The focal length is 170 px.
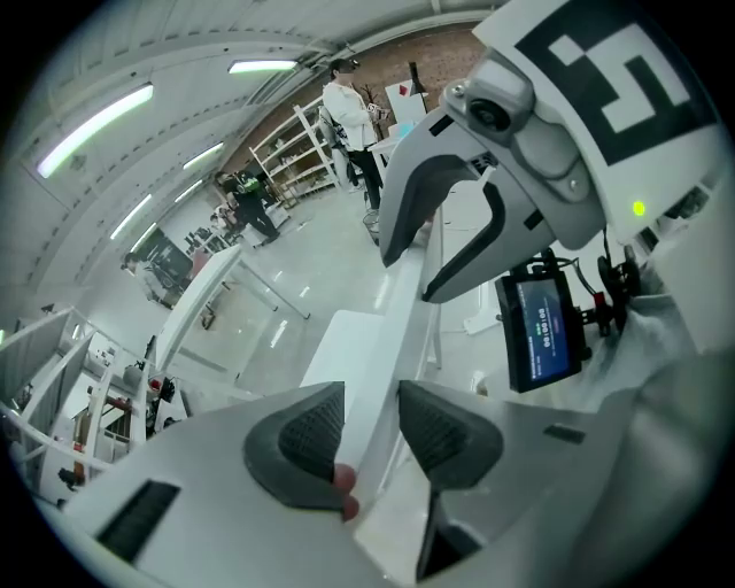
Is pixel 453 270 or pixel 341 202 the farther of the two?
pixel 341 202

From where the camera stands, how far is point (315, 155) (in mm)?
3381

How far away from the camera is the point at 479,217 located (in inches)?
54.38

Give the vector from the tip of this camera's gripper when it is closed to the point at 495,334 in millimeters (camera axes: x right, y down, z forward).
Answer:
(666, 160, 680)

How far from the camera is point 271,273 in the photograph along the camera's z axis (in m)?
2.200

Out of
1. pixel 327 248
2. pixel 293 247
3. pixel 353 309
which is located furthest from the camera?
pixel 293 247

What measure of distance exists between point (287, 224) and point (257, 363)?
301.0cm

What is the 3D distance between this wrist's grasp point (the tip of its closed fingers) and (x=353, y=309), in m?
1.184

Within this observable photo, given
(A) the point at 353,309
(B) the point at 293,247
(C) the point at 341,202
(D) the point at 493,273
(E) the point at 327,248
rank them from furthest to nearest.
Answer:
(C) the point at 341,202, (B) the point at 293,247, (E) the point at 327,248, (A) the point at 353,309, (D) the point at 493,273

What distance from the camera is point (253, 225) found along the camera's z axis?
2871mm

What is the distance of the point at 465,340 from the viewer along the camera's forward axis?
848 millimetres

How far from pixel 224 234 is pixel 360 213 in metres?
4.943

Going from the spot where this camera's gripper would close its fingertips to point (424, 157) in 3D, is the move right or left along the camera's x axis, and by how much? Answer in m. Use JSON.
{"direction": "right", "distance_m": 0.024}

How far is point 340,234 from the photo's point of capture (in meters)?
2.081

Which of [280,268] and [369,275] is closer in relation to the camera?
[369,275]

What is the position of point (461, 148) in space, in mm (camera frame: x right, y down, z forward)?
(49, -78, 69)

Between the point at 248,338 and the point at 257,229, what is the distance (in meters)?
2.414

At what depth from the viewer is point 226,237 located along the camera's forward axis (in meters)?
4.457

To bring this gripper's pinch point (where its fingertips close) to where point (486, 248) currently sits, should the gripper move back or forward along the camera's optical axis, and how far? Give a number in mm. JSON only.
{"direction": "back", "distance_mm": 25}

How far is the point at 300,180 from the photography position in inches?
157.03

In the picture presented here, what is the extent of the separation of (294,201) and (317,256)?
128.64 inches

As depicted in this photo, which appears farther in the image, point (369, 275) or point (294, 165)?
point (294, 165)

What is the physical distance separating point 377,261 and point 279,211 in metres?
3.104

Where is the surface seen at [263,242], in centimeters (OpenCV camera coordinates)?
(-219.5, -108.3, 319.4)

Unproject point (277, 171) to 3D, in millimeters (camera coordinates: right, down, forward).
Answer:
(-2472, -3328, 3756)

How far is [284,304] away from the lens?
1661 millimetres
